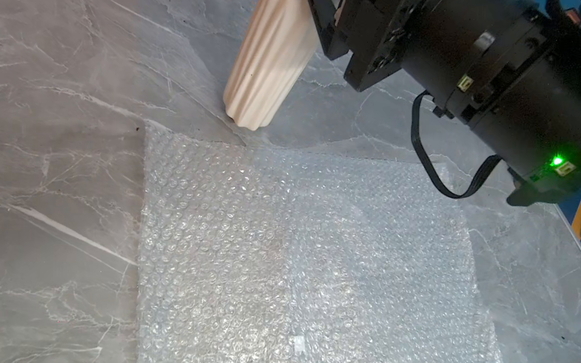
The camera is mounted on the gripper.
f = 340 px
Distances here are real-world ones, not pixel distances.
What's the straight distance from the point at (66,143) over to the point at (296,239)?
Approximately 234 mm

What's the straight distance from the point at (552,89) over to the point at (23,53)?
Approximately 410 mm

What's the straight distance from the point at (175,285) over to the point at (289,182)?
Approximately 160 mm

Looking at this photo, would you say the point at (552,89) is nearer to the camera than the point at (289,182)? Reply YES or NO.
YES

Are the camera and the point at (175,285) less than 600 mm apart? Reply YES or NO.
YES

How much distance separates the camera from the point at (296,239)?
Approximately 353 mm

